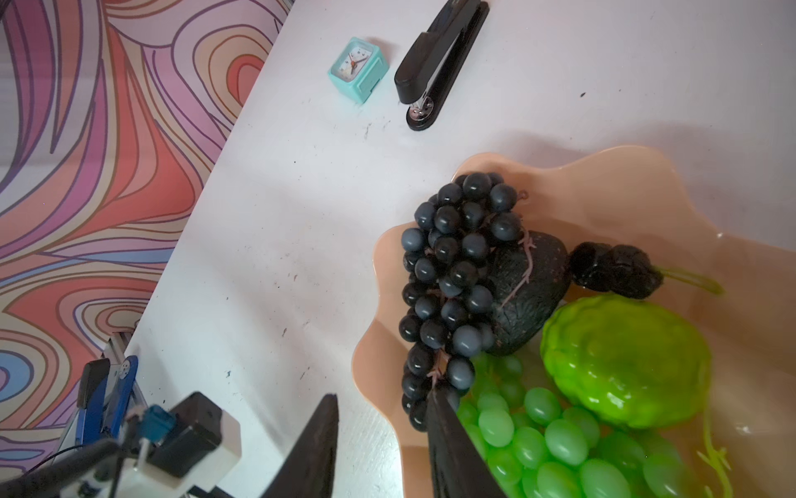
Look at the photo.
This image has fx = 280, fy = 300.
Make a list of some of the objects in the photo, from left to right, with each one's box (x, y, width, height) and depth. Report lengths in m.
turquoise alarm clock: [328, 37, 60, 67]; 0.355 m
black stapler: [394, 0, 95, 131]; 0.280 m
black grape bunch: [399, 173, 125, 259]; 0.194 m
dark wrinkled fruit: [399, 315, 24, 27]; 0.199 m
dark wrinkled fruit: [402, 373, 29, 27]; 0.186 m
dark wrinkled fruit: [407, 343, 27, 34]; 0.182 m
dark wrinkled fruit: [414, 202, 22, 28]; 0.199 m
dark wrinkled fruit: [433, 236, 26, 29]; 0.182 m
dark wrinkled fruit: [434, 205, 27, 29]; 0.185 m
dark wrinkled fruit: [437, 183, 26, 23]; 0.194 m
dark wrinkled fruit: [448, 260, 30, 28]; 0.176 m
dark wrinkled fruit: [461, 201, 26, 29]; 0.184 m
dark wrinkled fruit: [462, 172, 31, 29]; 0.187 m
dark wrinkled fruit: [488, 232, 82, 124]; 0.188 m
dark wrinkled fruit: [489, 183, 28, 29]; 0.183 m
dark wrinkled fruit: [490, 212, 32, 30]; 0.178 m
green bumpy fruit: [541, 294, 170, 135]; 0.135 m
dark wrinkled fruit: [569, 242, 42, 50]; 0.185 m
dark wrinkled fruit: [600, 245, 63, 54]; 0.158 m

